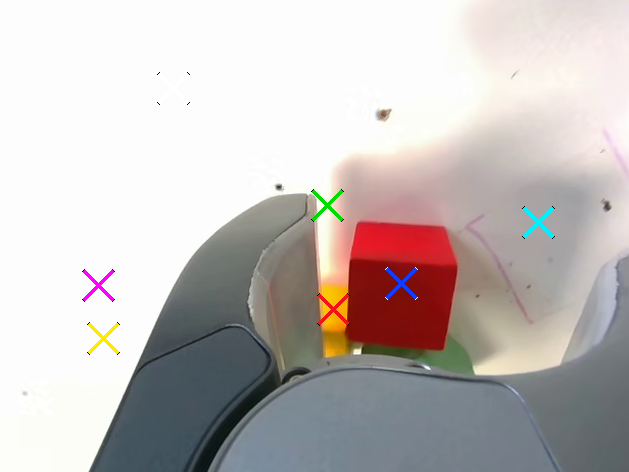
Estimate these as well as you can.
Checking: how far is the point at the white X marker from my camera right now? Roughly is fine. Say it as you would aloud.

Eighteen centimetres

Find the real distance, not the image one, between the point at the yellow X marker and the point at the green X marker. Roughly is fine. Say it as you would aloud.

Seventeen centimetres

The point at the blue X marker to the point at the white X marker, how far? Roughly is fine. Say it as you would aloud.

Thirteen centimetres

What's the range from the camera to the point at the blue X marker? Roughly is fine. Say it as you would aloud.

Fifteen centimetres

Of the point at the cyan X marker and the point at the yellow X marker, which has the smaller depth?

The point at the cyan X marker

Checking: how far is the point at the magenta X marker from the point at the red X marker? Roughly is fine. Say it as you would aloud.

Fourteen centimetres

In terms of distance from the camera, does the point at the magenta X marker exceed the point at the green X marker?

Yes

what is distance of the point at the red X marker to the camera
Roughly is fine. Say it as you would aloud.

Twenty centimetres

